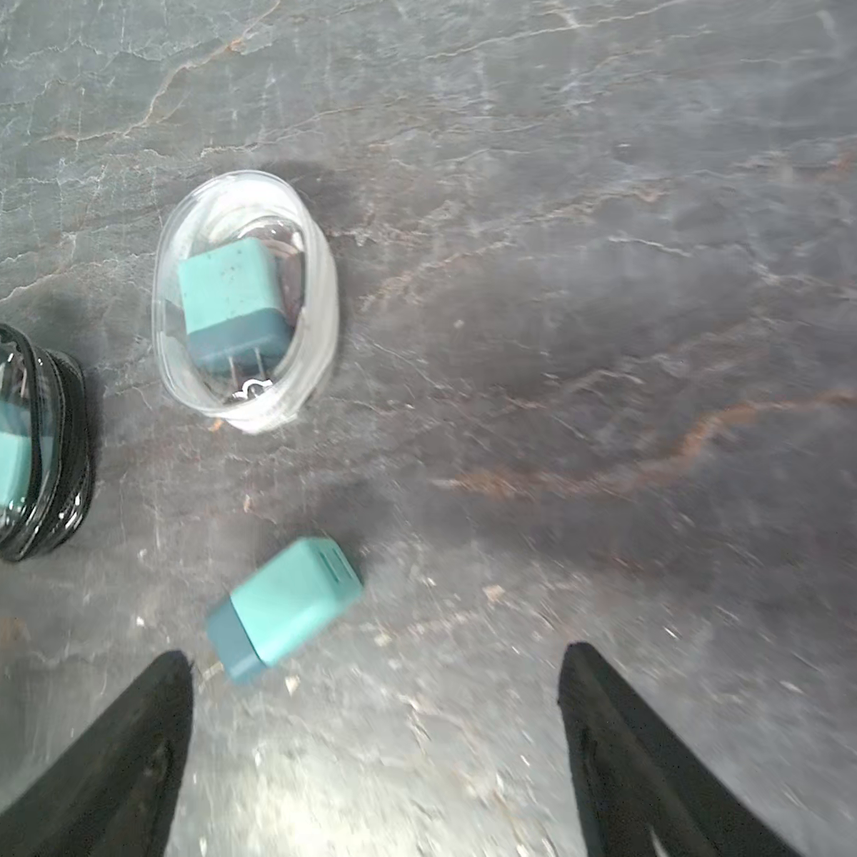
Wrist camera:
[request] Right or left: which way to slide the gripper toward the loose charger?
[reply] left
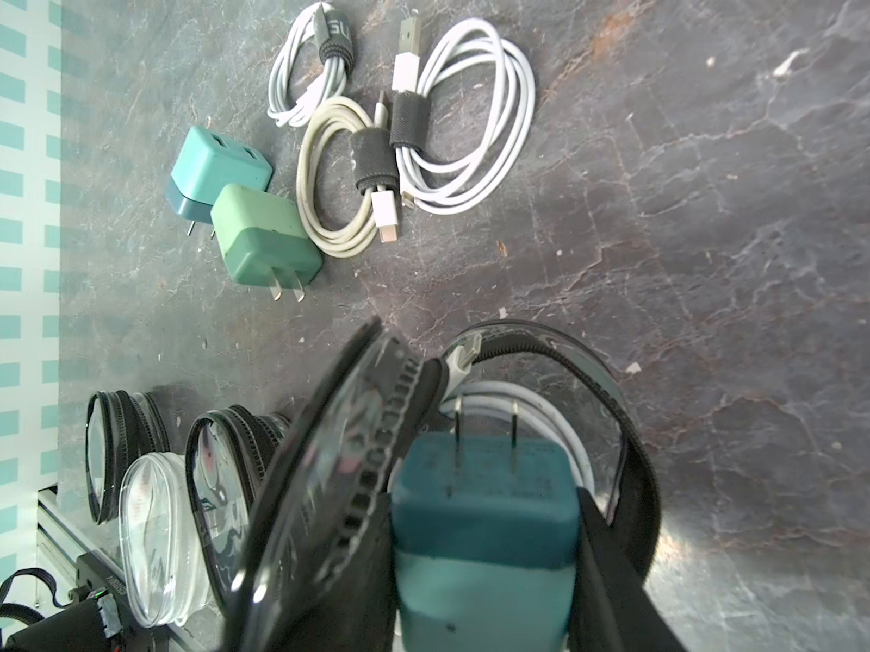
[request] Right or left: which way to slide the gripper toward the lighter teal charger at (217, 163)?
[reply] left
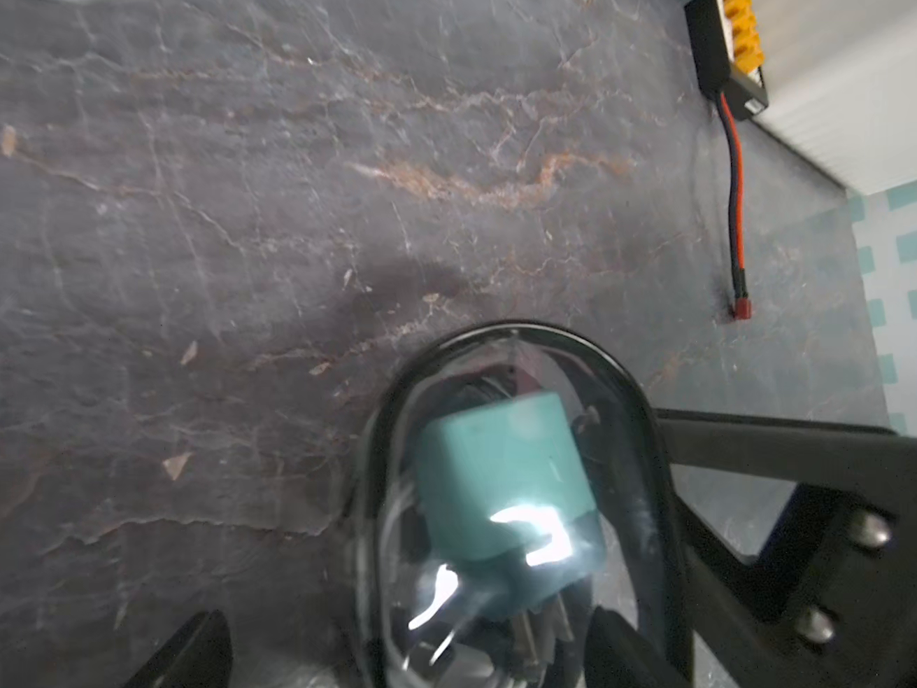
[request] Right or left: which way to slide the gripper toward the teal cube charger at (506, 490)?
[reply] right
